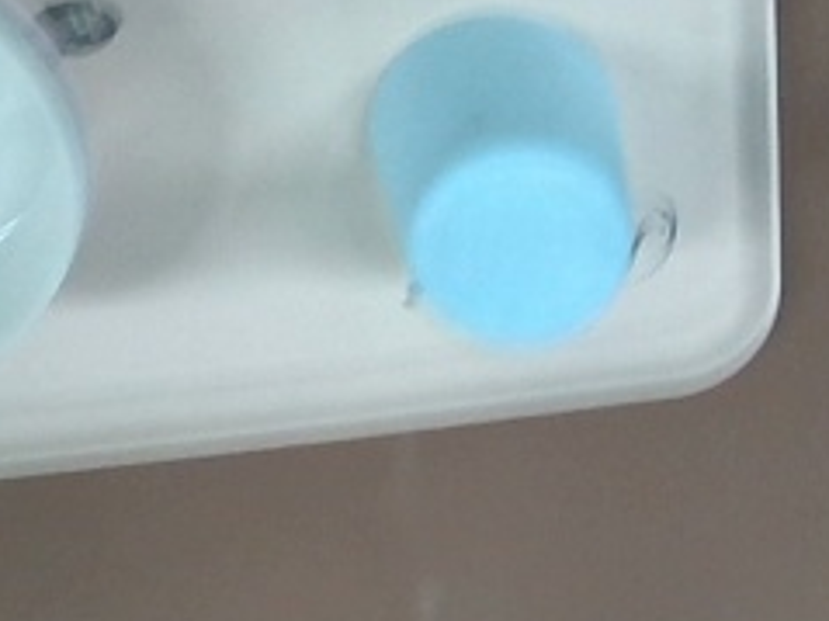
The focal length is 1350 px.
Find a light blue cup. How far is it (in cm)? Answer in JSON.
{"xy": [497, 143], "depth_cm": 32.2}
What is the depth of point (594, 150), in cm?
33.1
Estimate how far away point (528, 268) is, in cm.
32.6
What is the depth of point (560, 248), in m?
0.324
